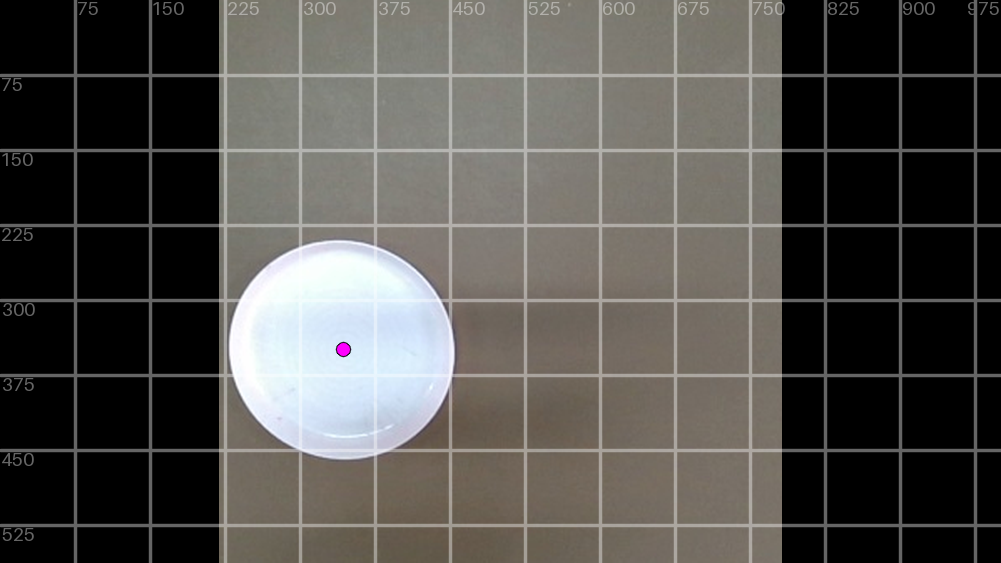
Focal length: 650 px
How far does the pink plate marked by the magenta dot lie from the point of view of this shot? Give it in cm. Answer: 54.8cm
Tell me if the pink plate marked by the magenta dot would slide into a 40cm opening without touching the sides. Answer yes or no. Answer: yes
